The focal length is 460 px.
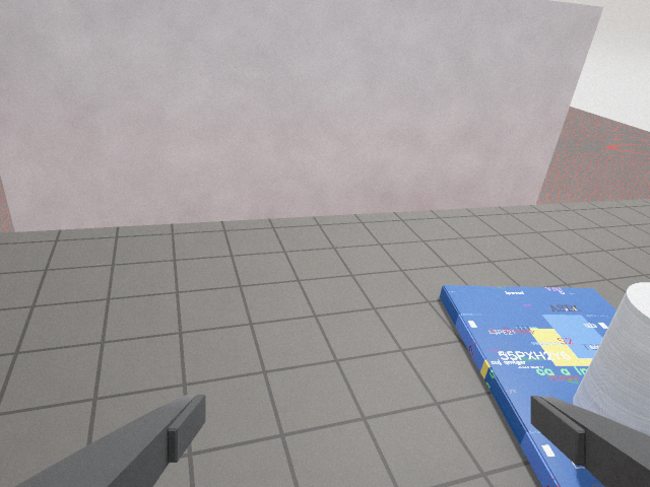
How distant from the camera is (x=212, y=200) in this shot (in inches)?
27.58

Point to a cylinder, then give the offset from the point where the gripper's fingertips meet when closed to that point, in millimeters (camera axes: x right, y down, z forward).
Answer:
(622, 365), offset (137, 14, 100)

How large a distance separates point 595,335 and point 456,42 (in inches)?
20.61

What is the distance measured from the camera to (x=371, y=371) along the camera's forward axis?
0.292m

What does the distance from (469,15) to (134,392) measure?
2.233ft

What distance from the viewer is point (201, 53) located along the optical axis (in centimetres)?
59.7

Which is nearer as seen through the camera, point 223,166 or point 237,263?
point 237,263

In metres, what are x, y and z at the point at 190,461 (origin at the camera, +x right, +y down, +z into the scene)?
(-0.066, 0.107, 0.227)

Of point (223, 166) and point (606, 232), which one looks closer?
point (606, 232)

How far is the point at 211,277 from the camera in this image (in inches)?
14.47

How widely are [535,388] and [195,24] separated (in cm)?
55.4

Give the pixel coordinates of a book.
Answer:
(532, 356)

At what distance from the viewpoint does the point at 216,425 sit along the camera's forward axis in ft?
0.807

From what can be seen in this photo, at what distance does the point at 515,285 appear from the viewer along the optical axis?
40.1 centimetres

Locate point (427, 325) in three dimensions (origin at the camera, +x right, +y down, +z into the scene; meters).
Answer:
(0.075, 0.060, 0.340)

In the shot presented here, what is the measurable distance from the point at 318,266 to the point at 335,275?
0.019m

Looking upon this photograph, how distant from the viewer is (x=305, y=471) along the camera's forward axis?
22.8cm

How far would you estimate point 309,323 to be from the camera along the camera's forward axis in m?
0.329

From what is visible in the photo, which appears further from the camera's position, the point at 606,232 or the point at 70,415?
the point at 606,232
